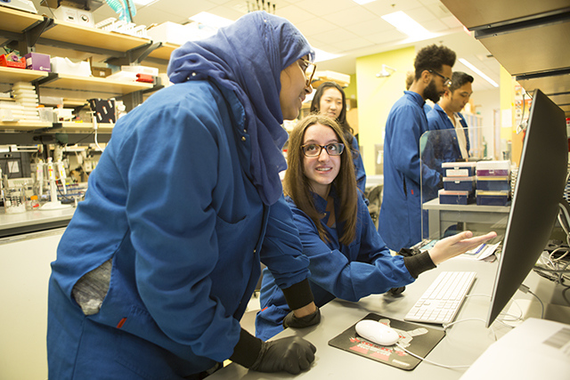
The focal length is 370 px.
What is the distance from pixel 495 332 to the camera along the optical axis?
89cm

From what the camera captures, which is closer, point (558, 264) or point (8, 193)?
point (558, 264)

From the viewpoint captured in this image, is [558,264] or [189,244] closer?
[189,244]

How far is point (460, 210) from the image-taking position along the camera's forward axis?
6.39 feet

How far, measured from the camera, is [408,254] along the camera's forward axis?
125 cm

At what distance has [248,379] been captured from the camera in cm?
77

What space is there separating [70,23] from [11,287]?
84.4 inches

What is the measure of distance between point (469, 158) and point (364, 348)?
172 centimetres

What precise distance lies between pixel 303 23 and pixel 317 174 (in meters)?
5.17

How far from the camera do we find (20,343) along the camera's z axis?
6.91 feet

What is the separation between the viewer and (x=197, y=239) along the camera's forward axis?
24.9 inches

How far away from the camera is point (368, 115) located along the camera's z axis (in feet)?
25.5

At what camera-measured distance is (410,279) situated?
109 cm

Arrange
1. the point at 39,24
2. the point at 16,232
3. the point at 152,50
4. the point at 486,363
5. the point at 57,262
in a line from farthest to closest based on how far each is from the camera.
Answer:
the point at 152,50 → the point at 39,24 → the point at 16,232 → the point at 57,262 → the point at 486,363

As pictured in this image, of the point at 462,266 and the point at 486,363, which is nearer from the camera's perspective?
the point at 486,363

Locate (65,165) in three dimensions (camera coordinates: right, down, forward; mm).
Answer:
(-2023, -230, 3410)

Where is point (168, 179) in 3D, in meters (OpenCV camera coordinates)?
(-0.19, -0.02, 0.59)

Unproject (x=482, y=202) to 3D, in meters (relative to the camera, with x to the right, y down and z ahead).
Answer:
(1.00, 0.06, 1.87)

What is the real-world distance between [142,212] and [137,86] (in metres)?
3.38

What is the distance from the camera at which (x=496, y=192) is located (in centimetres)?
183

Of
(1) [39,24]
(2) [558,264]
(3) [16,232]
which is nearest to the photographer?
(2) [558,264]

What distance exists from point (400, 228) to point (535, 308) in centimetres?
147

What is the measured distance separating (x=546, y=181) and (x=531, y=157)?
15 cm
